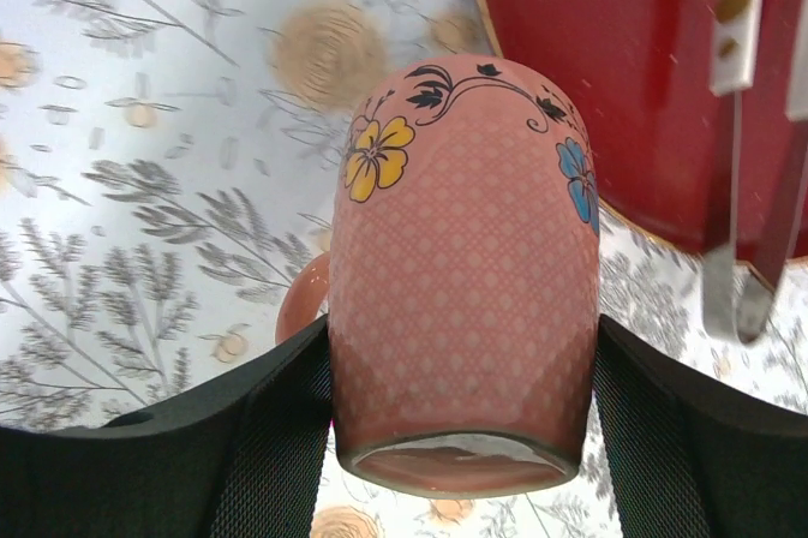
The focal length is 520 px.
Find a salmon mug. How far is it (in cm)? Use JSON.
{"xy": [454, 273], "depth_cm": 10.7}
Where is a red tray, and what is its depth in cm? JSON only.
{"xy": [603, 22], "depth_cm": 23.8}
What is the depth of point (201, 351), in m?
0.216
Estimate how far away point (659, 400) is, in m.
0.093
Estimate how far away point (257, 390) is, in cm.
8.9
